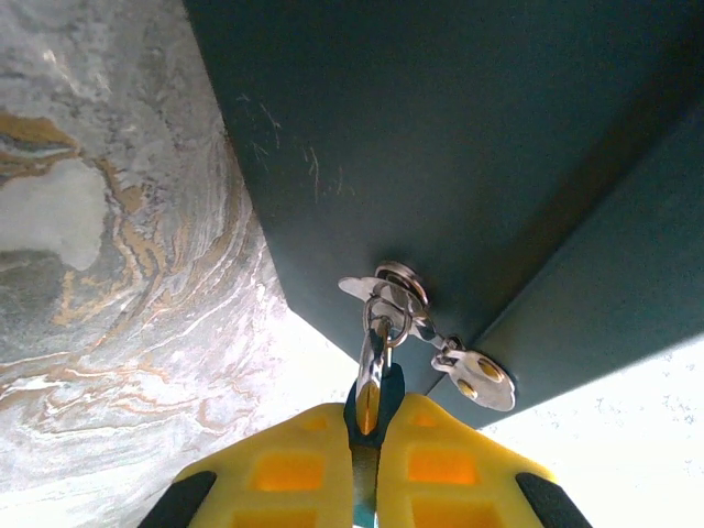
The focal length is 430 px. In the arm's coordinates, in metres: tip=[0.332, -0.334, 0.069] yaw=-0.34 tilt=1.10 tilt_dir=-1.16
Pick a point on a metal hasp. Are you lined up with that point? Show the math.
Metal hasp: at (394, 296)
Spot straight below the gripper: (193, 292)
Offset right in the picture ≈ 0.021 m
Offset up in the picture ≈ 0.022 m
Picture right, in the arm's axes = (cos(yaw), sin(yaw)) = (cos(-0.34), sin(-0.34)) = (0.943, -0.333)
Picture up, in the arm's axes = (-sin(yaw), cos(yaw)) = (0.333, 0.943)
Move = offset right × picture right + offset up × picture up = 0.021 × (0.943, -0.333) + 0.022 × (0.333, 0.943) = (0.027, 0.014) m
New position = tip + move = (0.332, -0.334) + (0.027, 0.014) = (0.359, -0.320) m
Length of the move = √(0.027² + 0.014²) = 0.030 m
Lined up (within 0.02 m)? 0.030 ≥ 0.02, so no
